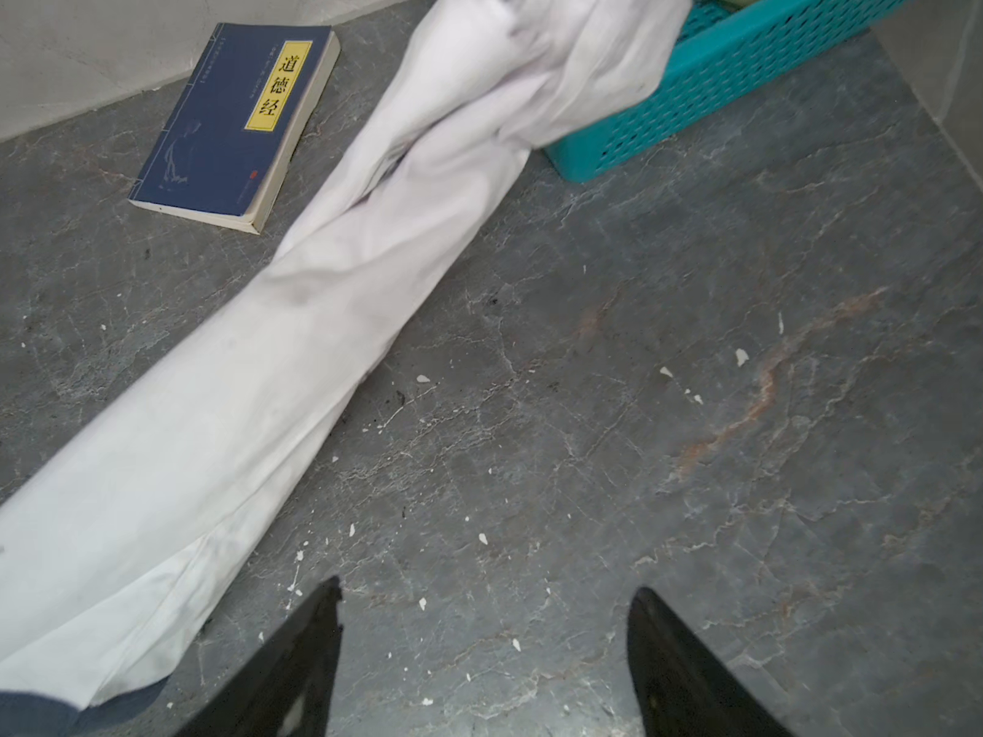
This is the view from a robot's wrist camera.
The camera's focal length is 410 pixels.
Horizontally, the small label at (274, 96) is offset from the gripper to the left.
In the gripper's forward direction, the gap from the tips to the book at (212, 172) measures 31.0 cm.
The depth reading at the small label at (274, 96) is 35.1 cm.
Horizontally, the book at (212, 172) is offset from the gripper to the left.
